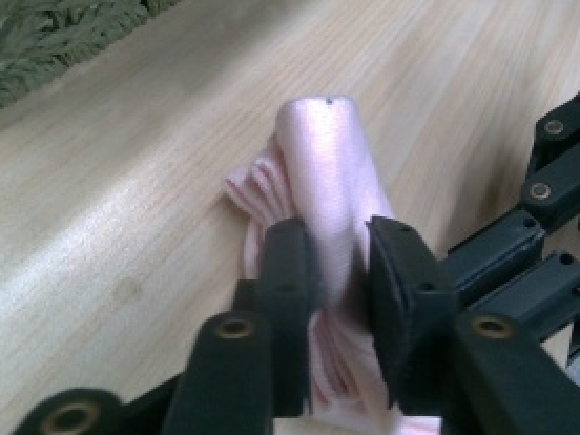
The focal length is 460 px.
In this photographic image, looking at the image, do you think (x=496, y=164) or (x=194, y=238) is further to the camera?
(x=496, y=164)

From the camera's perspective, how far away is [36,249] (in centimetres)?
9.7

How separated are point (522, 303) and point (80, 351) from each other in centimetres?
10.2

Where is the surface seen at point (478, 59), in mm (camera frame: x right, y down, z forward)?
(92, -77, 222)

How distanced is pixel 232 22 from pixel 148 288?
0.09 m

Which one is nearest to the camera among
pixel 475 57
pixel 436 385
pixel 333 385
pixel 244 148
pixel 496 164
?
pixel 436 385

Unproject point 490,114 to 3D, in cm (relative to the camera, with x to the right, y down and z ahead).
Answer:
(9.4, -4.8, 21.3)

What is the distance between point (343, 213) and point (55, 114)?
7.1cm

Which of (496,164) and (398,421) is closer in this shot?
(398,421)

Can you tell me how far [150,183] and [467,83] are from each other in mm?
161

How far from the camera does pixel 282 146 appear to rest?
4.08 inches

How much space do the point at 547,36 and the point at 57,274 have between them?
301 millimetres

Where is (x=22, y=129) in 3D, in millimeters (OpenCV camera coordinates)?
(-60, -20, 103)

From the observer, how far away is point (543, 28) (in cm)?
27.9

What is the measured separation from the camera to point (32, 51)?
9.4 cm

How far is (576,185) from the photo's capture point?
122 millimetres

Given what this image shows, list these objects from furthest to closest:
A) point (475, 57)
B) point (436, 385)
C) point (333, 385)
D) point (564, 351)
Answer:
point (475, 57) → point (564, 351) → point (333, 385) → point (436, 385)

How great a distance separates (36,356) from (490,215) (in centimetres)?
16.8

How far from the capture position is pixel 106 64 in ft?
0.39

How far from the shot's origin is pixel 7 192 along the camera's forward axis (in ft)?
0.32

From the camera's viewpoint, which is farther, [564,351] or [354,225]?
[564,351]

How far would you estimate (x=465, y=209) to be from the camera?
0.18 meters

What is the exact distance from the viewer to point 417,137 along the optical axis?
0.18 metres
